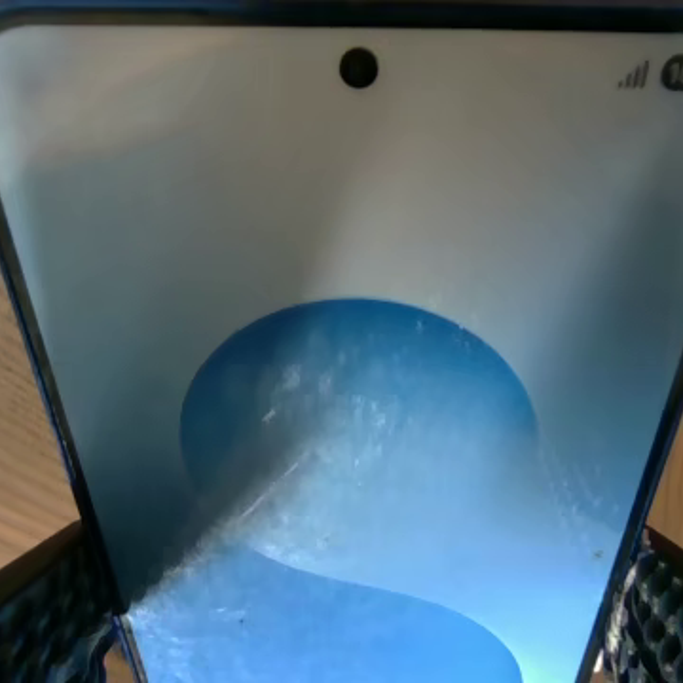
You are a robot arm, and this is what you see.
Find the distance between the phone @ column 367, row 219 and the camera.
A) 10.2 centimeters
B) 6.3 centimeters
B
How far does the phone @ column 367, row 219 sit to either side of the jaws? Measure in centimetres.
right: 0.1 centimeters
